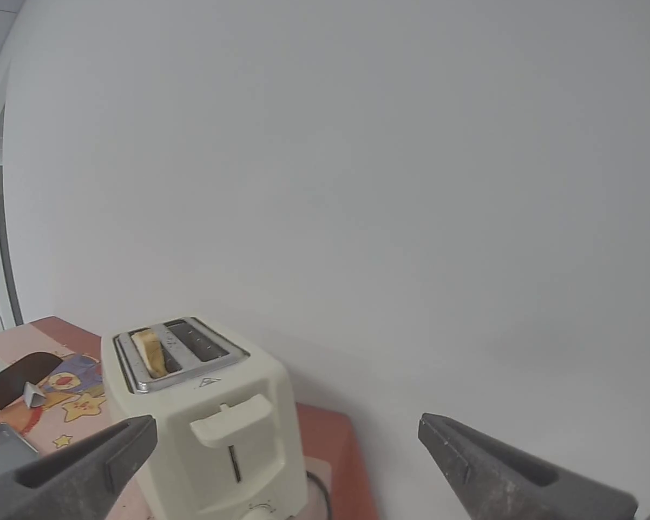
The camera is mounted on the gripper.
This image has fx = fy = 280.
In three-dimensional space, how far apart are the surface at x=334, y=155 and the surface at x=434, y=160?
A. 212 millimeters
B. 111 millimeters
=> B
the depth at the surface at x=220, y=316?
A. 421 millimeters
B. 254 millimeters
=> A
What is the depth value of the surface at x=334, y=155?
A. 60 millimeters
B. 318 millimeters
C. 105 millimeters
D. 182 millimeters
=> B
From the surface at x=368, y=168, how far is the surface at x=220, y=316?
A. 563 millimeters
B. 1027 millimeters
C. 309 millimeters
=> C
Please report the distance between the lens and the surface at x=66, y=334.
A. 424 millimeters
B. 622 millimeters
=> B
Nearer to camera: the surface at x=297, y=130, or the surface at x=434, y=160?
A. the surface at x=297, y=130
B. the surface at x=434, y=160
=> B
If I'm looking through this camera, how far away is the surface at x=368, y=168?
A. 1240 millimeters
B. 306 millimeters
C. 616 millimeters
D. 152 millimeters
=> B
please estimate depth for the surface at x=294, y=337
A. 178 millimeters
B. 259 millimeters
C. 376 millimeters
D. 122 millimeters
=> C
